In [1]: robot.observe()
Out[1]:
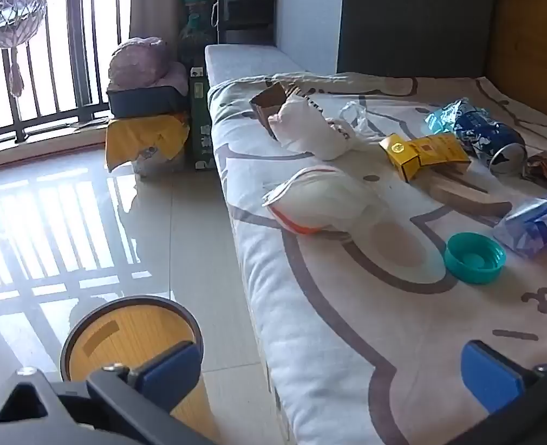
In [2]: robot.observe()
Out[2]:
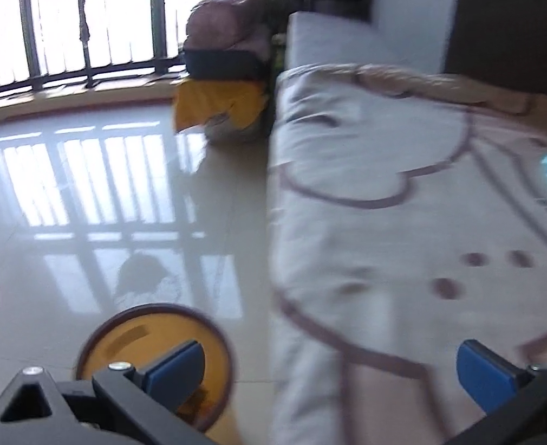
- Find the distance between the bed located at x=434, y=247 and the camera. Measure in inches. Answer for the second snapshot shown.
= 11.2
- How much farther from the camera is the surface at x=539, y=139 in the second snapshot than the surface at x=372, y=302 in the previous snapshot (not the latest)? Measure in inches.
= 7.4
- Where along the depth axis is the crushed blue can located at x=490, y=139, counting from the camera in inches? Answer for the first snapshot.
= 16.0
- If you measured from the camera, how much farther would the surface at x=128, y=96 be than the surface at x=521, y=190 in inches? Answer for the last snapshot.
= 64.3
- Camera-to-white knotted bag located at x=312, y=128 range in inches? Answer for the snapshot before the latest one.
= 15.9
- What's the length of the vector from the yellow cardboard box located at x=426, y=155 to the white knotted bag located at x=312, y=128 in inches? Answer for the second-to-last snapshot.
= 5.0
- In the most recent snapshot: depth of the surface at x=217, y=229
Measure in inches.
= 46.2
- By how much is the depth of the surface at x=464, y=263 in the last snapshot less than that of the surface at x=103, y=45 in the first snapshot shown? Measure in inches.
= 61.8
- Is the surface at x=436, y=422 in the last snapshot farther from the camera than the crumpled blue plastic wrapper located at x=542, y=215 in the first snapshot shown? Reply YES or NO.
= NO.
